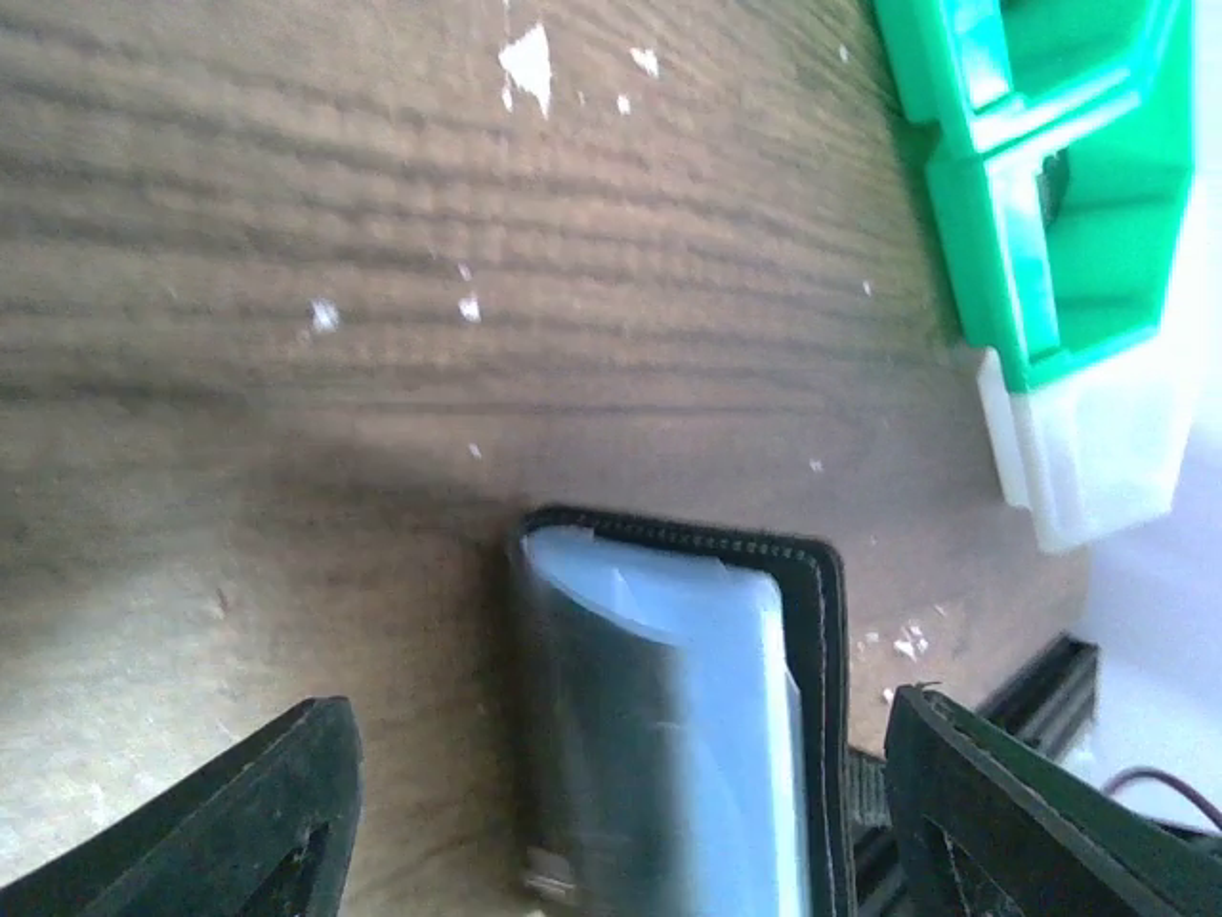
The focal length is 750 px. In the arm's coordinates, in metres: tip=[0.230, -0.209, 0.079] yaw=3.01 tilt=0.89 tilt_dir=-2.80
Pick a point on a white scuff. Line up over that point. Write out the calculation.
White scuff: at (524, 58)
Spot straight below the gripper: (346, 628)
Error right in the image ≈ 0.046 m
Error up in the image ≈ 0.121 m
Image right, in the arm's axes = (cos(yaw), sin(yaw)) = (cos(3.01), sin(3.01)) = (-0.991, 0.131)
Image up, in the arm's axes = (-sin(yaw), cos(yaw)) = (-0.131, -0.991)
Move = error right · image right + error up · image up = 0.046 · (-0.991, 0.131) + 0.121 · (-0.131, -0.991) = (-0.061, -0.114) m
Goal = tip + move = (0.230, -0.209) + (-0.061, -0.114) = (0.169, -0.323) m
Length of the move = √((-0.061)² + (-0.114)²) = 0.129 m
Lined up already (within 0.02 m)? 0.129 ≥ 0.02, so no
